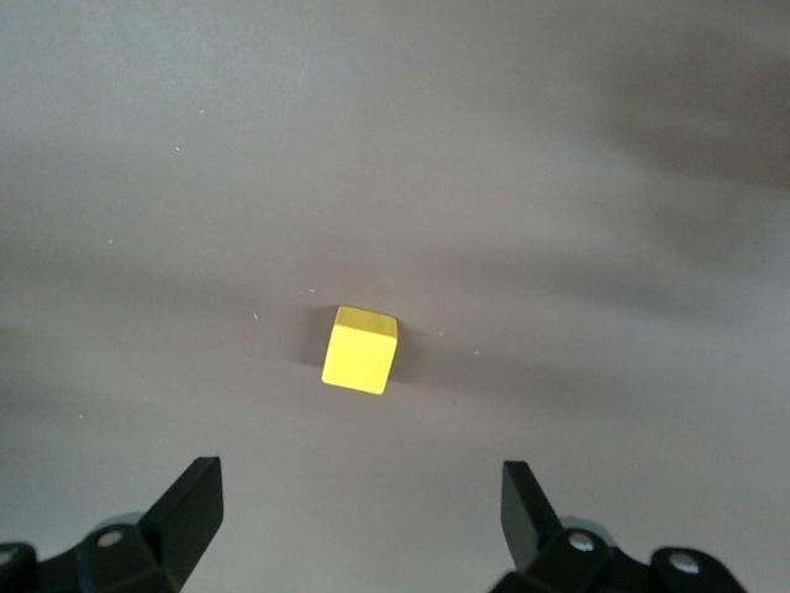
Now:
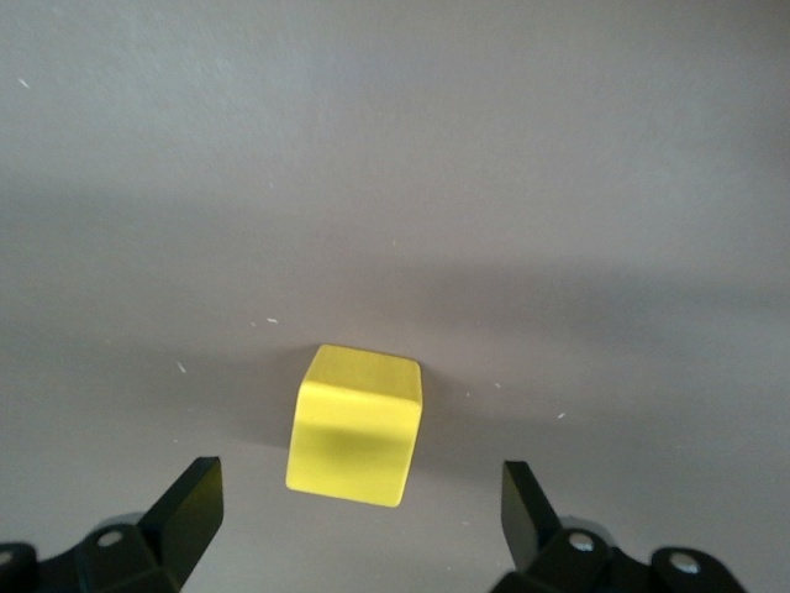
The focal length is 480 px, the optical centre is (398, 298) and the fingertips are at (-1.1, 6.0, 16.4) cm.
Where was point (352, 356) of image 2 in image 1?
[358, 313]
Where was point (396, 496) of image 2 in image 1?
[381, 387]
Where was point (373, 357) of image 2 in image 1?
[370, 314]
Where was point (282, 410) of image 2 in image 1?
[315, 344]
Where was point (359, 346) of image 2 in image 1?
[363, 307]
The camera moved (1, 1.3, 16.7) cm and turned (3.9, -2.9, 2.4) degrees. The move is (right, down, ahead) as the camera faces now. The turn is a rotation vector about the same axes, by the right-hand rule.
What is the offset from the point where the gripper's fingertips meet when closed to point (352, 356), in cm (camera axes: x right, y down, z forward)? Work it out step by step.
Match in image 1: (358, 313)
Lens distortion: small
With the camera's turn undone = (358, 313) rotated by (-3.9, 2.9, -2.4) degrees = (384, 347)
Shift in x = 384 - 352 = 32 px
Pixels from centre = 384 - 398 = -14 px
Depth = (focal length * move right - pixels from centre * move ahead) / shift = (480 * 1 - (-14) * 16.7) / 32 = (480 - (-233.8)) / 32 = 713.8 / 32 = 22.3 cm
Right of the camera = (x - centre x) * depth / focal length = (352 - 398) * 22.3 / 480 = -2.1 cm
Down from the camera = (y - centre y) * depth / focal length = (356 - 298) * 22.3 / 480 = 2.7 cm
Offset = (right, down, depth) - fingertips = (-2.1, 2.7, 22.3) - (-1.1, 6.0, 16.4) = (-1.0, -3.3, 5.9) cm
Would closing now pinch that exact spot? no
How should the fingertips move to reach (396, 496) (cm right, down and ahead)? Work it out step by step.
Match in image 1: (381, 387)
Lens distortion: small
With the camera's turn undone = (381, 387) rotated by (-3.9, 2.9, -2.4) degrees = (410, 421)
Shift in y = 421 - 496 = -75 px
Pixels from centre = 421 - 298 = 123 px
Depth = (focal length * move down - pixels from centre * move ahead) / shift = (480 * 1.3 - 123 * 16.7) / (-75) = (624 - 2054.1) / (-75) = -1430.1 / (-75) = 19.1 cm
Right of the camera = (x - centre x) * depth / focal length = (396 - 398) * 19.1 / 480 = -0.1 cm
Down from the camera = (y - centre y) * depth / focal length = (496 - 298) * 19.1 / 480 = 7.9 cm
Offset = (right, down, depth) - fingertips = (-0.1, 7.9, 19.1) - (-1.1, 6.0, 16.4) = (1.0, 1.9, 2.7) cm
Would closing now pinch that exact spot? no
